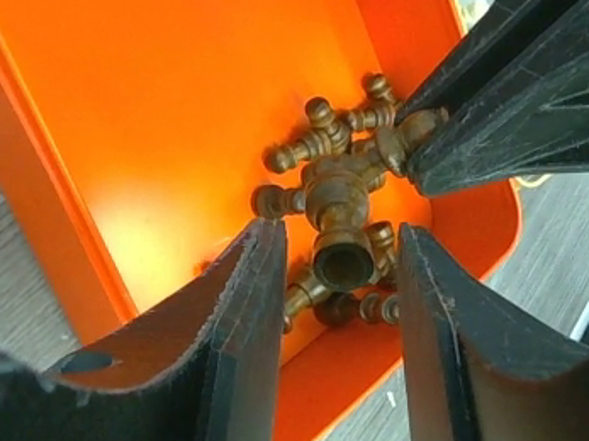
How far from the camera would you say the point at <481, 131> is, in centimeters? 15.2
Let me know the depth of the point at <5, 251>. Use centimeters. 22.9
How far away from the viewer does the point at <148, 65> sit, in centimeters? 25.6
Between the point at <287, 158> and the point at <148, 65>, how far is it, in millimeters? 68
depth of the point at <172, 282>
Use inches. 10.3
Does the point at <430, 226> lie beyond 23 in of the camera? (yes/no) no
